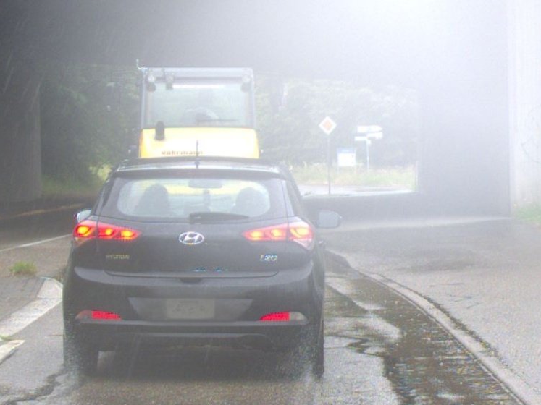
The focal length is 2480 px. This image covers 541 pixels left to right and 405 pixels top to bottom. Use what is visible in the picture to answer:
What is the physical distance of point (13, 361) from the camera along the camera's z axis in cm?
1742

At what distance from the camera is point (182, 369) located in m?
15.6

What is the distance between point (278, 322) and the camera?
1520 cm

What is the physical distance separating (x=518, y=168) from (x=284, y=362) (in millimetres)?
36727

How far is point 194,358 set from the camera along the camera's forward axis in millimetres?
15437

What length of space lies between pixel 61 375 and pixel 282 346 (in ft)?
5.59

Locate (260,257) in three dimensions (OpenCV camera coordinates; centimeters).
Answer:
(-6, 35, 1564)

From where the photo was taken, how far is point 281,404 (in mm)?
15424

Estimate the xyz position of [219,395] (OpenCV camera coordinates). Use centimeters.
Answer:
(-32, 120, 1550)

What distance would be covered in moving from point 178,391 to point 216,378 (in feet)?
0.85

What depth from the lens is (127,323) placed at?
1559 centimetres

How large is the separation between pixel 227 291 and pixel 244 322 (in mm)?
225

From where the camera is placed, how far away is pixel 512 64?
53330 mm

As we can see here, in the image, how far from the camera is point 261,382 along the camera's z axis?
15992 millimetres

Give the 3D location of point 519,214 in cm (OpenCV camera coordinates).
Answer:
(476, 23, 4754)

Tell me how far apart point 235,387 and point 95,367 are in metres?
0.89

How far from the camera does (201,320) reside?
15.6 metres
